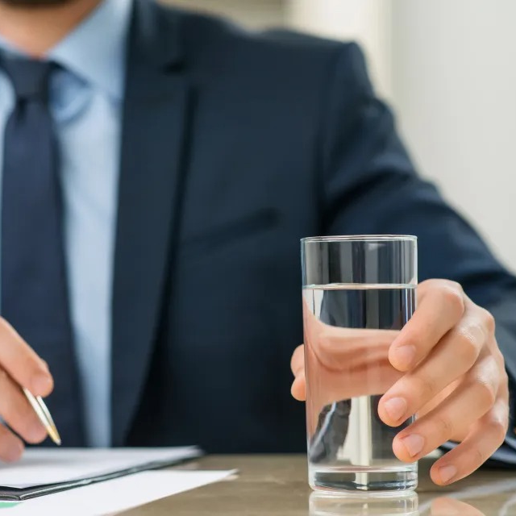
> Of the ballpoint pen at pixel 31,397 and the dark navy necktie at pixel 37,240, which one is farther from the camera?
The dark navy necktie.
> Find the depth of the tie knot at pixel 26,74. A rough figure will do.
~115 cm.
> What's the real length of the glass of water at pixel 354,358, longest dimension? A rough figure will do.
~12 cm.
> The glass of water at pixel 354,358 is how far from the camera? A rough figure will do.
~70 cm.
